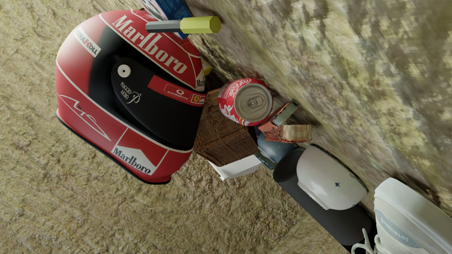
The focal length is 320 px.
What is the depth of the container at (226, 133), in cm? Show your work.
Opposite edges: (208, 91), (257, 153)
Physical span ≈ 17.0 cm
Apparent span = √((257 − 208)² + (153 − 91)²) = 79 px
Depth = focal length × physical span / apparent span = 320 × 17.0 / 79 = 68.9 cm
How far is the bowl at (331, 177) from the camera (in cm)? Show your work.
Opposite edges: (300, 156), (355, 204)
Physical span ≈ 11.6 cm
Apparent span = √((355 − 300)² + (204 − 156)²) = 73 px
Depth = focal length × physical span / apparent span = 320 × 11.6 / 73 = 50.8 cm
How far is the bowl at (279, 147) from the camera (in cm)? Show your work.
Opposite edges: (257, 134), (295, 148)
Physical span ≈ 8.5 cm
Apparent span = √((295 − 257)² + (148 − 134)²) = 40 px
Depth = focal length × physical span / apparent span = 320 × 8.5 / 40 = 68.0 cm
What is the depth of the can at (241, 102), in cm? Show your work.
Opposite edges: (217, 101), (272, 101)
Physical span ≈ 7.9 cm
Apparent span = 272 − 217 = 55 px
Depth = focal length × physical span / apparent span = 320 × 7.9 / 55 = 46.0 cm
